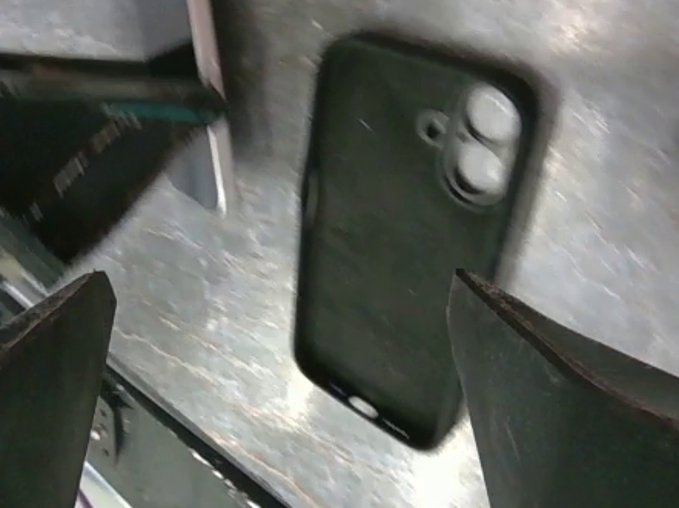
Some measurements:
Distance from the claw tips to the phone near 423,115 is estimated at 3.6 in.
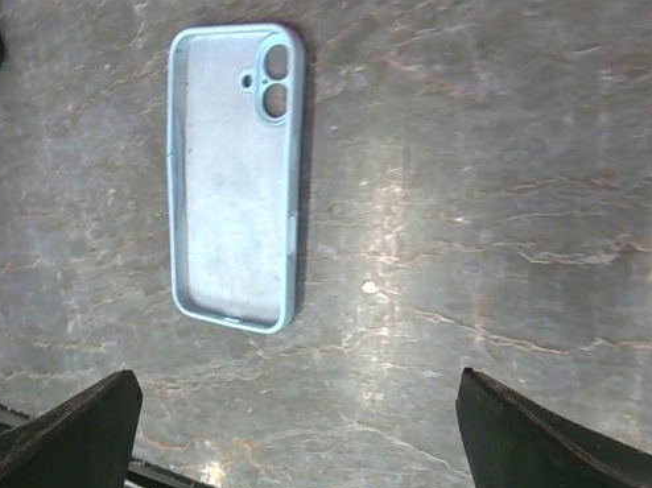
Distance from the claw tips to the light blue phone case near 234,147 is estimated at 7.3 in.
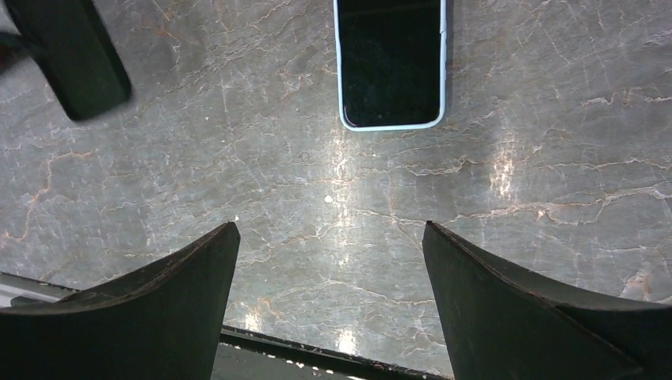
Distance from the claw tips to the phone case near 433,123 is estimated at 5.1 in.
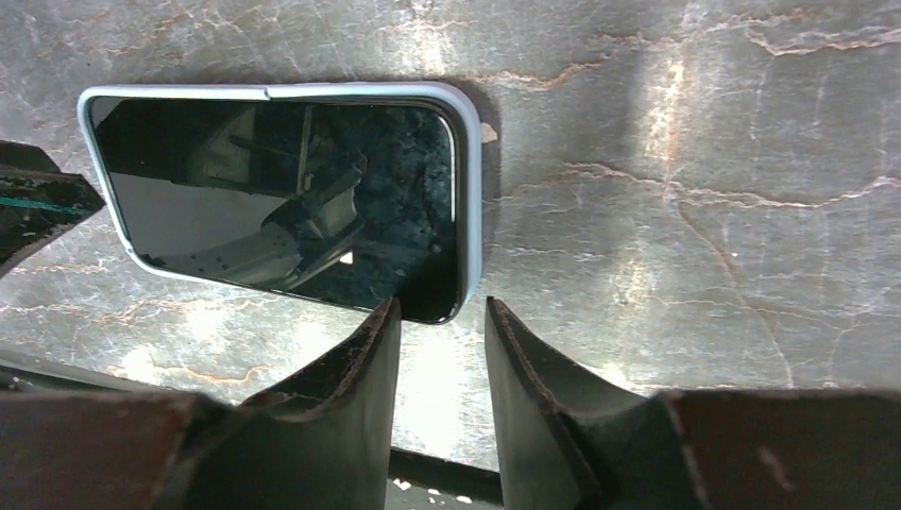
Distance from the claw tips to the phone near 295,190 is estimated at 2.5 in.
